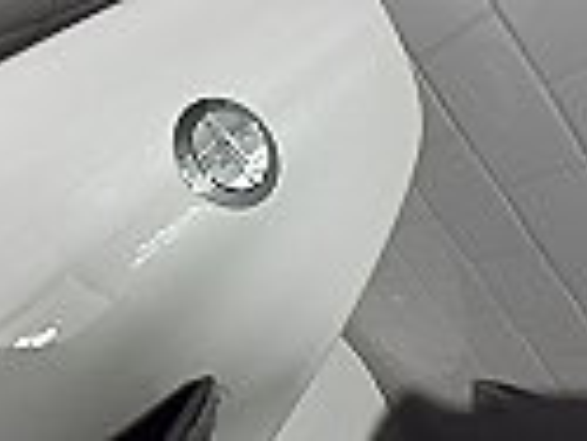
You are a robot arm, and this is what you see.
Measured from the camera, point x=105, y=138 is 18.1 cm away.
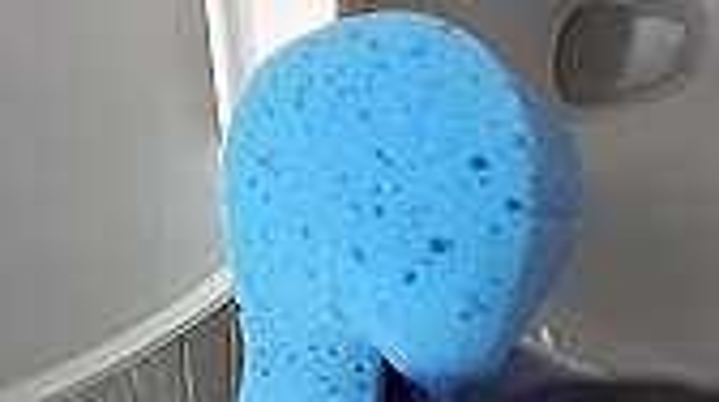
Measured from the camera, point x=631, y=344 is 47.8 cm away.
